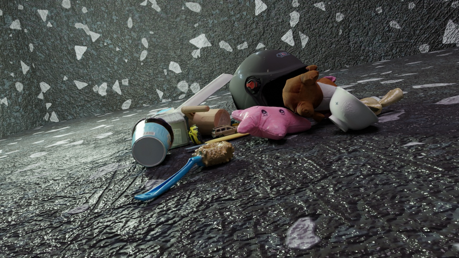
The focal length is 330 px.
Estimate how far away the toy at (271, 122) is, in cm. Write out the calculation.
Endpoints: (233, 118), (310, 121)
Physical size ≈ 19.1 cm
Size in the image = sqrt((310 - 233)^2 + (121 - 118)^2) = 77 px
Depth = focal length * physical size / size in the image = 330 * 19.1 / 77 = 81.9 cm
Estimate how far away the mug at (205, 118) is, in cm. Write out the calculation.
Endpoints: (188, 121), (230, 119)
Physical size ≈ 12.7 cm
Size in the image = sqrt((230 - 188)^2 + (121 - 119)^2) = 42 px
Depth = focal length * physical size / size in the image = 330 * 12.7 / 42 = 99.8 cm
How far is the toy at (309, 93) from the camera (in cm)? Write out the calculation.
Endpoints: (283, 86), (329, 110)
Physical size ≈ 13.3 cm
Size in the image = sqrt((329 - 283)^2 + (110 - 86)^2) = 52 px
Depth = focal length * physical size / size in the image = 330 * 13.3 / 52 = 84.4 cm
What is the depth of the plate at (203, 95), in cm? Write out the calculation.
Endpoints: (180, 112), (230, 74)
Physical size ≈ 21.5 cm
Size in the image = sqrt((230 - 180)^2 + (112 - 74)^2) = 63 px
Depth = focal length * physical size / size in the image = 330 * 21.5 / 63 = 112.6 cm
